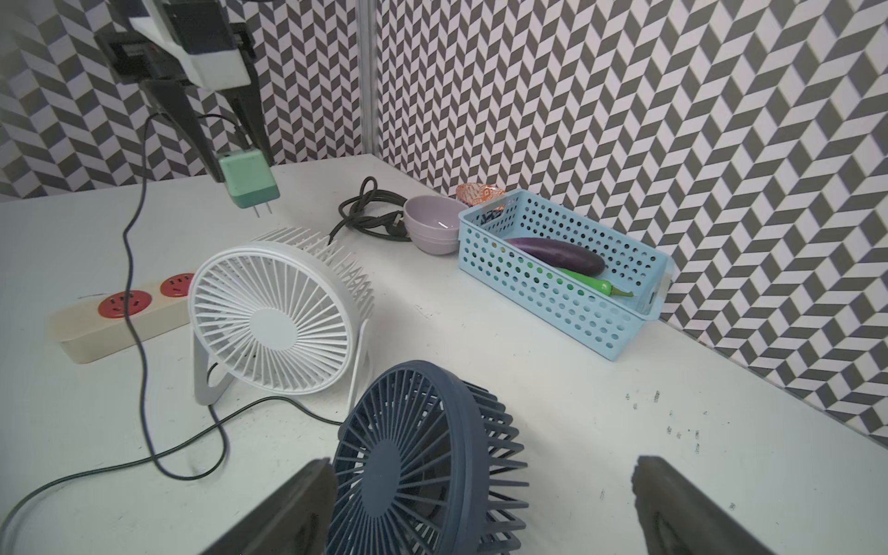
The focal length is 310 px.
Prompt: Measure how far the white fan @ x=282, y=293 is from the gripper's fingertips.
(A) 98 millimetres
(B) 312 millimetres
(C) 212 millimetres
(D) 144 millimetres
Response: (C) 212 millimetres

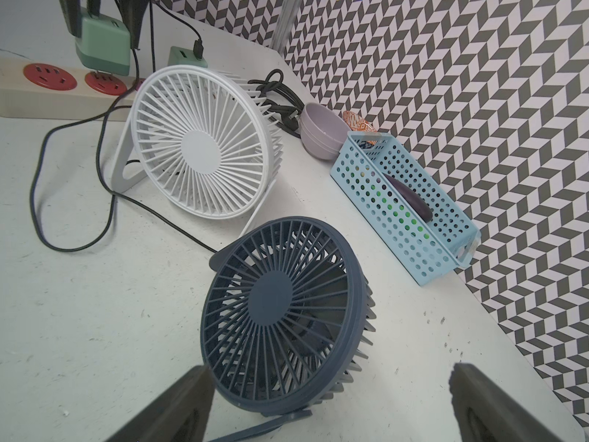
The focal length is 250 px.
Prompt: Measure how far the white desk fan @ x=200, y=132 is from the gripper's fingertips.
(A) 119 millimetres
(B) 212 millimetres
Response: (B) 212 millimetres

